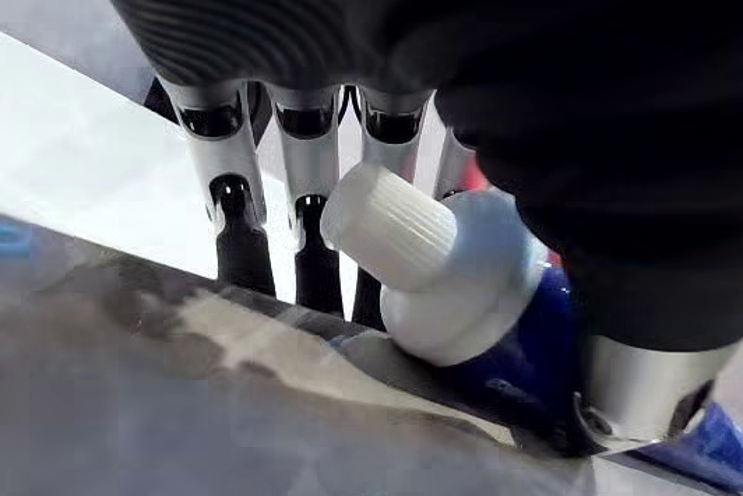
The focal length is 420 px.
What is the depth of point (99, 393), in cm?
6.9
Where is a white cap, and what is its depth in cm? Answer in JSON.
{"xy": [379, 220], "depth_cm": 7.5}
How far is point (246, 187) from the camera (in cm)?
12.4
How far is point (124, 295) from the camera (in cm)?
8.8
